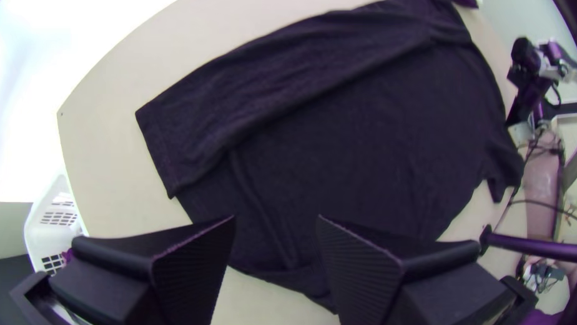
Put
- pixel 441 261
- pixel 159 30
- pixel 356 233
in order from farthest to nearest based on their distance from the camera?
pixel 159 30 > pixel 356 233 > pixel 441 261

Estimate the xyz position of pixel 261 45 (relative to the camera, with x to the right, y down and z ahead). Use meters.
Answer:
(-0.036, -0.169, 0.276)

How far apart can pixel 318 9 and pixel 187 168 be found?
33.3 cm

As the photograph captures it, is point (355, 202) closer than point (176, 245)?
No

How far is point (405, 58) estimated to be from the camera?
0.979ft

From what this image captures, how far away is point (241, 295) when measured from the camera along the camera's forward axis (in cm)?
24.7

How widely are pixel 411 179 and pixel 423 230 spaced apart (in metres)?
0.083

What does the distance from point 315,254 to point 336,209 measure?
0.215 ft

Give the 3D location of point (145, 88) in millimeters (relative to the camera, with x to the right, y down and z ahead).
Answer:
(-223, -119, 271)

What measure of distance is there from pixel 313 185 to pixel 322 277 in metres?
0.126

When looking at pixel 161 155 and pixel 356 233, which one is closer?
pixel 356 233

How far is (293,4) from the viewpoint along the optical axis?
30.2cm

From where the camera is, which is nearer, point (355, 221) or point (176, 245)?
point (176, 245)

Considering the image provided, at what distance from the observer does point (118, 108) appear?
26.5 centimetres

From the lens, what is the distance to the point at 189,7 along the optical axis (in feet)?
0.959

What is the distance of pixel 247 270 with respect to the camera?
24.9cm

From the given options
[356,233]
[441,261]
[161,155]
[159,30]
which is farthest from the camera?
[159,30]

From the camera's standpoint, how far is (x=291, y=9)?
0.300 meters

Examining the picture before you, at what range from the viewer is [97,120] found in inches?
10.22

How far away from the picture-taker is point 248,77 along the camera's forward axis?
0.271 metres

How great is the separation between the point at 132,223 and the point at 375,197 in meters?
0.351

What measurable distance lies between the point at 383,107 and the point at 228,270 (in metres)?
0.312

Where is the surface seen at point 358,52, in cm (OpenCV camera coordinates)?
(10.8, -16.6, 28.4)
